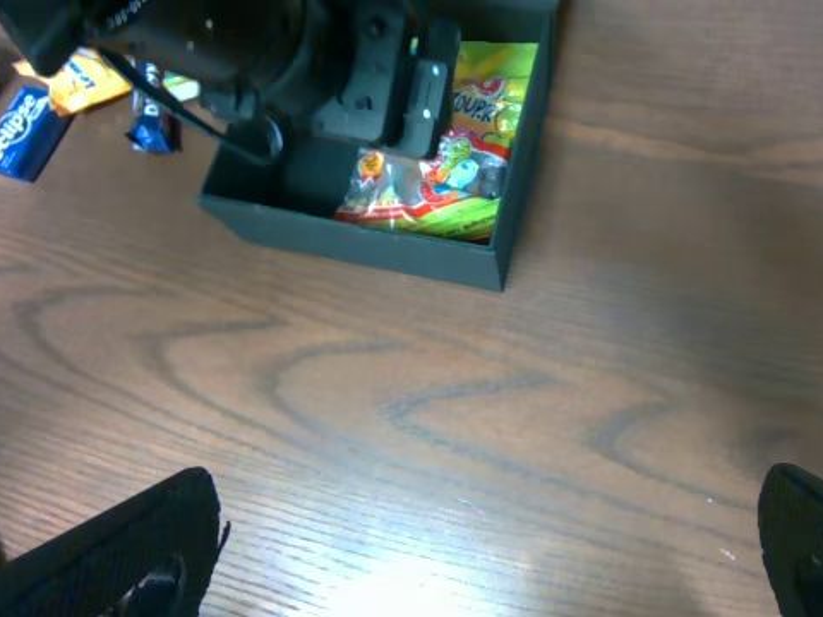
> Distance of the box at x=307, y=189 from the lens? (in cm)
The camera is 43.5cm from the box at x=307, y=189.
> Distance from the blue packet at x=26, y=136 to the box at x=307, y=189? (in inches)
I get 9.4in.
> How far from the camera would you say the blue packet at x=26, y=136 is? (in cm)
Looks like 44.7cm.
